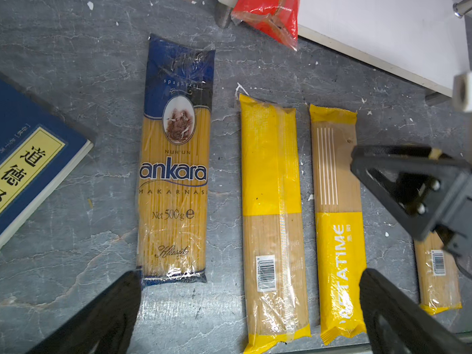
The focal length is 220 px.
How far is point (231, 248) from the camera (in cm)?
29.0
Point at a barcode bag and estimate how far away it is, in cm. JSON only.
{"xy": [272, 219], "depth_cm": 28.9}
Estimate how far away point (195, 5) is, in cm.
32.6
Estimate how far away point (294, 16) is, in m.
0.255
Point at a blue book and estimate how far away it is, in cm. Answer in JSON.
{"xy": [5, 151], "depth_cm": 21.6}
